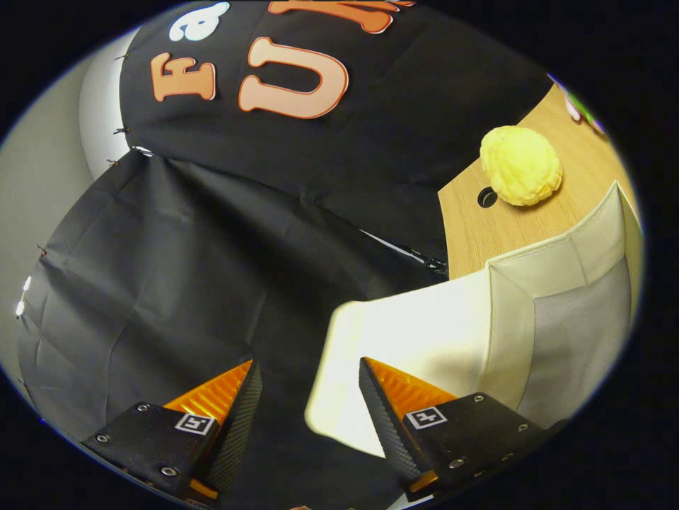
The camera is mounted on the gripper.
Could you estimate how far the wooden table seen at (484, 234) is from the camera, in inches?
approximately 16.4 inches

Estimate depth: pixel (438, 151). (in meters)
approximately 0.552 meters

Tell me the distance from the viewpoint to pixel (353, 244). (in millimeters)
approximately 744 millimeters

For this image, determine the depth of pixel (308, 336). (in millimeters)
approximately 584 millimeters

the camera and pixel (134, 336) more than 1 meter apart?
no

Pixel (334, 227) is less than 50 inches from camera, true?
yes

